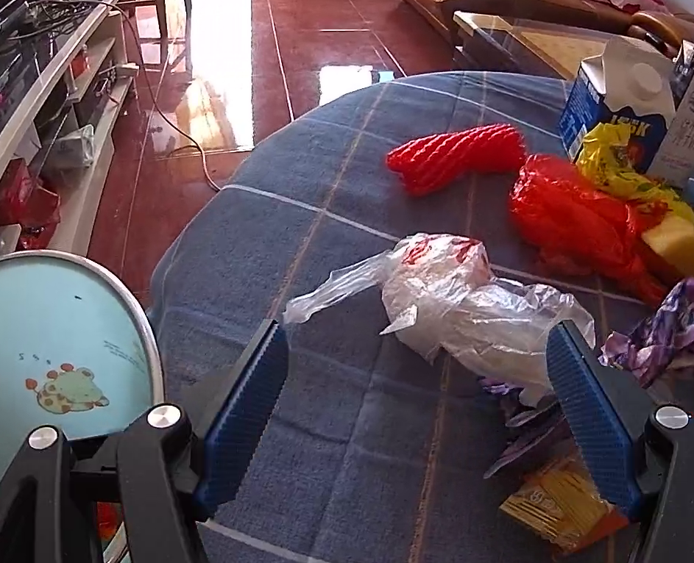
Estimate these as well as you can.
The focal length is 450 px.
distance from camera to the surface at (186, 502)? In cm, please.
6.7 cm

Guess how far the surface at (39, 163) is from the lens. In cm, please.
81.6 cm

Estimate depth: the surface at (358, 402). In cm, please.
20.0 cm

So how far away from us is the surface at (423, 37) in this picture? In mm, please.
2065 mm

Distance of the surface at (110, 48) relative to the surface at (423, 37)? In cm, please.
155.9 cm

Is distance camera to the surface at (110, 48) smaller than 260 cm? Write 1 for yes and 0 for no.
1

